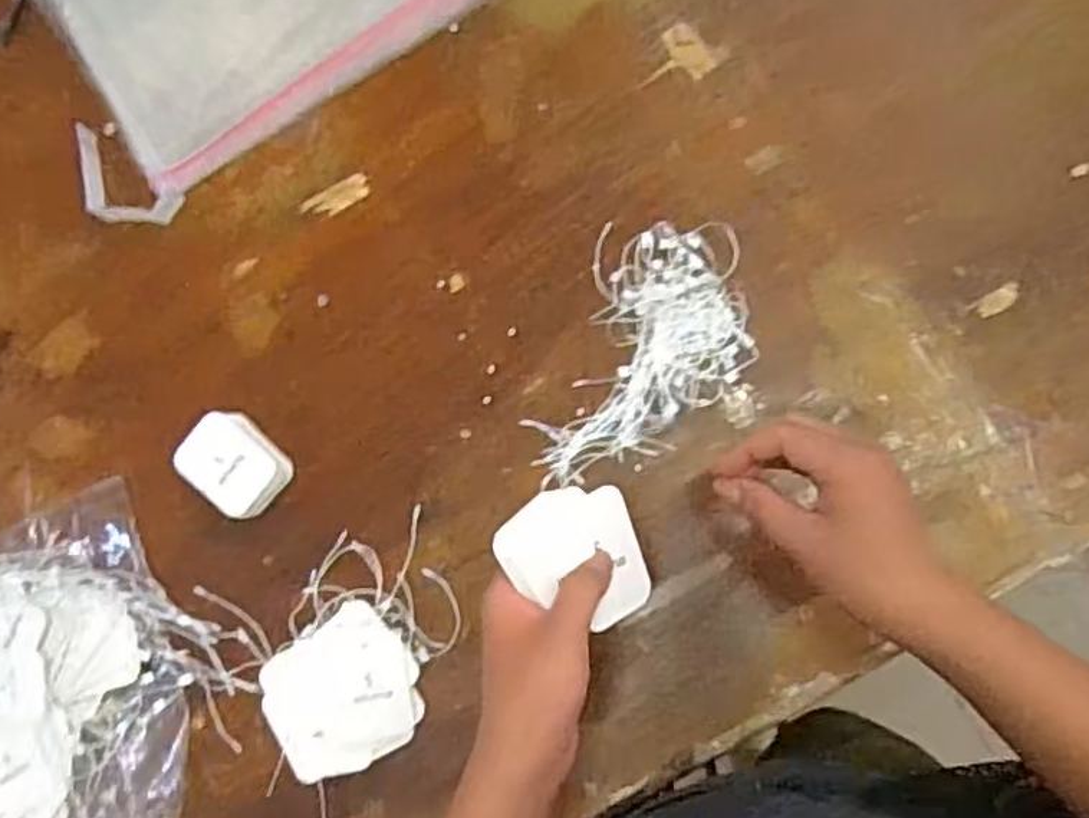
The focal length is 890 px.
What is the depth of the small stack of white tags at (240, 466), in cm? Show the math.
Endpoints: (191, 428), (274, 502)
Real span ≈ 8.1 cm
Span in pixels = √((274 − 191)² + (502 − 428)²) = 111 px
Depth = focal length × real span / span in pixels = 890 × 8.1 / 111 = 64.9 cm
